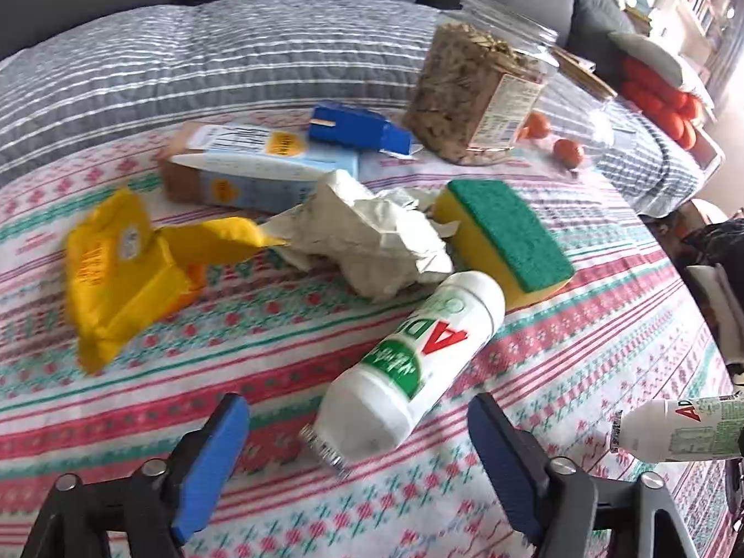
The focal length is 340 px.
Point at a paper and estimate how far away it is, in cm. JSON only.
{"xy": [385, 244], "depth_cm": 15.5}
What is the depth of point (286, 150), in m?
0.190
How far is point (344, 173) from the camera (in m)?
0.161
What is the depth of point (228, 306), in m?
0.169
